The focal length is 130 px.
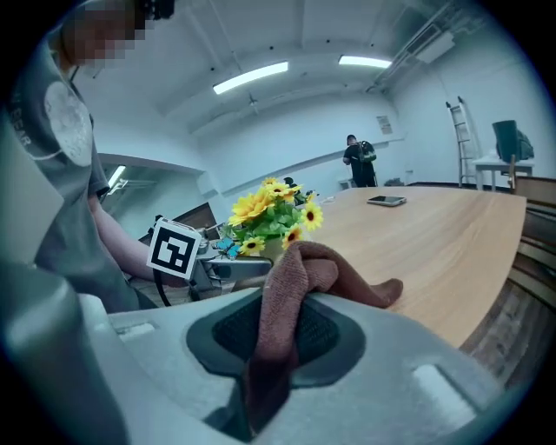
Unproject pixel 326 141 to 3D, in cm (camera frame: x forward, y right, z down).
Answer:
(271.1, 110.1, -192.0)

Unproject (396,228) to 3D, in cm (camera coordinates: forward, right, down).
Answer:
(23.4, 25.9, 1.2)

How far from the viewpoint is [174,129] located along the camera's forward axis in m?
1.85

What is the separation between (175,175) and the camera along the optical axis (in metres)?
2.94

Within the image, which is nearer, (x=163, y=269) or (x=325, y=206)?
(x=163, y=269)

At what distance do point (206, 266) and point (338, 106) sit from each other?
4.04 meters

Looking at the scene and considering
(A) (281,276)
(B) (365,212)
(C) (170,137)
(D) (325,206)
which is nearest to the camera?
(A) (281,276)

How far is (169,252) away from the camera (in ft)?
0.47

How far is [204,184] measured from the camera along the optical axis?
113.80 inches

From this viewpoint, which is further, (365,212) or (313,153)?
(313,153)

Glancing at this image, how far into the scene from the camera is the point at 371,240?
9.34 inches

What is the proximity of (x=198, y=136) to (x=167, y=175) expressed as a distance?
1430 mm

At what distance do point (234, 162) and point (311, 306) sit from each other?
3.38 metres

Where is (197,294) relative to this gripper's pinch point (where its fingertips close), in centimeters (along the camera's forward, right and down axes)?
(6.6, -12.2, 6.0)

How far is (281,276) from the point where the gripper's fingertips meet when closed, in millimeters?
33

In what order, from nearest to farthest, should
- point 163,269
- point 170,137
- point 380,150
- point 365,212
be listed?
point 163,269 < point 365,212 < point 170,137 < point 380,150

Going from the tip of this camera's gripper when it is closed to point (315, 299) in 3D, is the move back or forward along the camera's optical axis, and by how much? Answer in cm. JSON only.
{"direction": "back", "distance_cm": 2.7}

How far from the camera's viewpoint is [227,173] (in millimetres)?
2967

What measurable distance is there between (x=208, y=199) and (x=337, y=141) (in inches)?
138.67

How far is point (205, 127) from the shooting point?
95.14 inches

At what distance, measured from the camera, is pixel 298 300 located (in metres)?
0.08

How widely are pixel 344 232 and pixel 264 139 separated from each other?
3.16 m

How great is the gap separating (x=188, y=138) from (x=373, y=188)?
351.2 centimetres

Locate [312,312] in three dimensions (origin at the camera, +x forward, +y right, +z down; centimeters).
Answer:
(7.7, 2.2, 6.1)

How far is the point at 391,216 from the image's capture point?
0.958ft

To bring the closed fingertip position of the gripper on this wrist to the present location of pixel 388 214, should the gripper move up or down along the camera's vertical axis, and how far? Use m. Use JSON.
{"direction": "up", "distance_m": 0.077}

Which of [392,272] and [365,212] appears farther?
[365,212]
